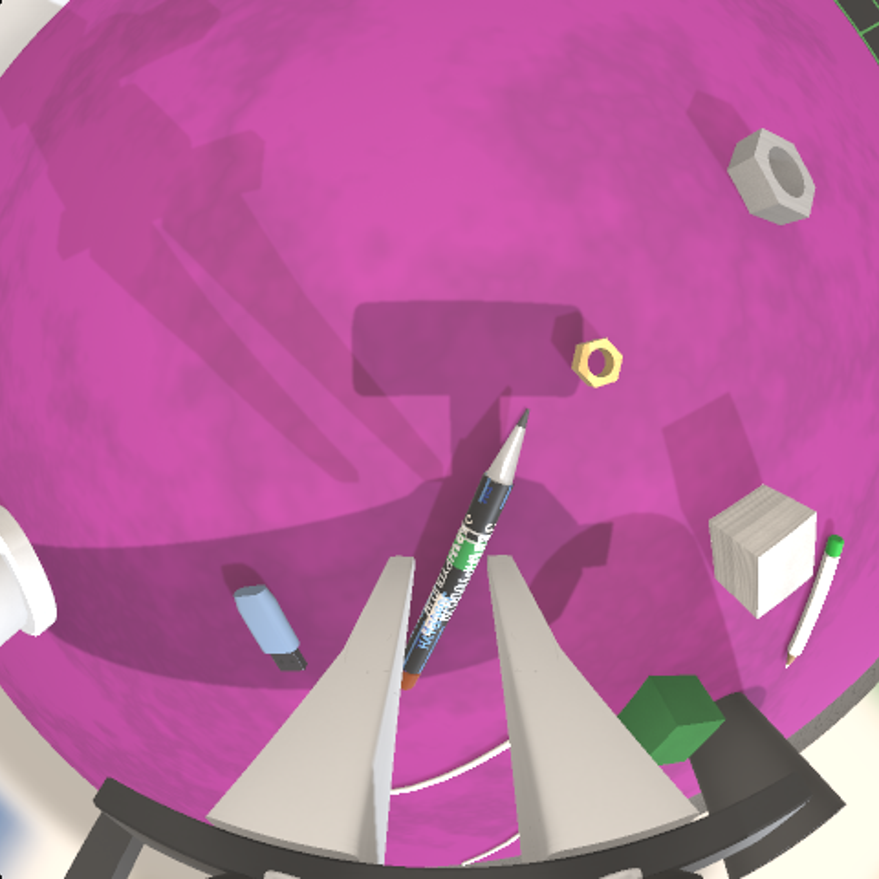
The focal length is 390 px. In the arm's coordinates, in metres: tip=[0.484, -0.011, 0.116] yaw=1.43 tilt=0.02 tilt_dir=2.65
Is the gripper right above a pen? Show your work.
Pen: at (464, 555)
Spot straight below the gripper: (450, 533)
Gap right in the picture: about 0.004 m
Gap up in the picture: about -0.002 m
Picture right, in the arm's axes = (cos(yaw), sin(yaw)) = (cos(1.43), sin(1.43)) = (0.140, 0.990)
Picture up, in the arm's axes = (-sin(yaw), cos(yaw)) = (-0.990, 0.140)
Move = gap right * picture right + gap up * picture up = 0.004 * (0.140, 0.990) + (-0.002) * (-0.990, 0.140) = (0.003, 0.004) m
New position = tip + move = (0.484, -0.011) + (0.003, 0.004) = (0.487, -0.007) m
Length of the move = sqrt(0.003^2 + 0.004^2) = 0.005 m
Lined up (within 0.02 m)? 0.005 < 0.02, so yes
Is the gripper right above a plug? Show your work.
Plug: at (270, 627)
Spot straight below the gripper: (450, 533)
Gap right in the picture: about -0.067 m
Gap up in the picture: about -0.038 m
Picture right, in the arm's axes = (cos(yaw), sin(yaw)) = (cos(1.43), sin(1.43)) = (0.140, 0.990)
Picture up, in the arm's axes = (-sin(yaw), cos(yaw)) = (-0.990, 0.140)
Move = gap right * picture right + gap up * picture up = -0.067 * (0.140, 0.990) + (-0.038) * (-0.990, 0.140) = (0.028, -0.072) m
New position = tip + move = (0.484, -0.011) + (0.028, -0.072) = (0.512, -0.083) m
Length of the move = sqrt(0.028^2 + (-0.072)^2) = 0.077 m
Lined up (within 0.02 m)? 0.077 >= 0.02, so no
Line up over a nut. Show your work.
Nut: at (608, 363)
Spot straight below the gripper: (450, 533)
Gap right in the picture: about 0.049 m
Gap up in the picture: about 0.054 m
Picture right, in the arm's axes = (cos(yaw), sin(yaw)) = (cos(1.43), sin(1.43)) = (0.140, 0.990)
Picture up, in the arm's axes = (-sin(yaw), cos(yaw)) = (-0.990, 0.140)
Move = gap right * picture right + gap up * picture up = 0.049 * (0.140, 0.990) + 0.054 * (-0.990, 0.140) = (-0.047, 0.056) m
New position = tip + move = (0.484, -0.011) + (-0.047, 0.056) = (0.437, 0.045) m
Length of the move = sqrt((-0.047)^2 + 0.056^2) = 0.073 m
Lined up before moving (within 0.02 m)? 0.073 >= 0.02, so no
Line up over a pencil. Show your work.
Pencil: at (815, 597)
Spot straight below the gripper: (450, 533)
Gap right in the picture: about 0.198 m
Gap up in the picture: about -0.059 m
Picture right, in the arm's axes = (cos(yaw), sin(yaw)) = (cos(1.43), sin(1.43)) = (0.140, 0.990)
Picture up, in the arm's axes = (-sin(yaw), cos(yaw)) = (-0.990, 0.140)
Move = gap right * picture right + gap up * picture up = 0.198 * (0.140, 0.990) + (-0.059) * (-0.990, 0.140) = (0.086, 0.188) m
New position = tip + move = (0.484, -0.011) + (0.086, 0.188) = (0.570, 0.177) m
Length of the move = sqrt(0.086^2 + 0.188^2) = 0.207 m
Lined up before moving (within 0.02 m)? 0.207 >= 0.02, so no
